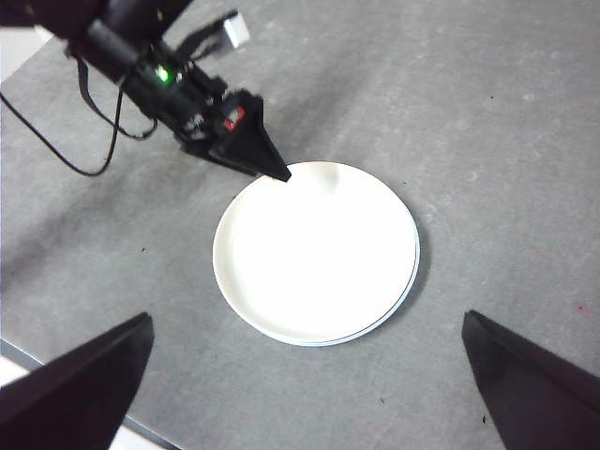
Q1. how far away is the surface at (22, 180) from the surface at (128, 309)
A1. 11.7 inches

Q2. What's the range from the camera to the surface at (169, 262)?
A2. 18.8 inches

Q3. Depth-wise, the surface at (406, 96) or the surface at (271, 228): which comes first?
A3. the surface at (271, 228)

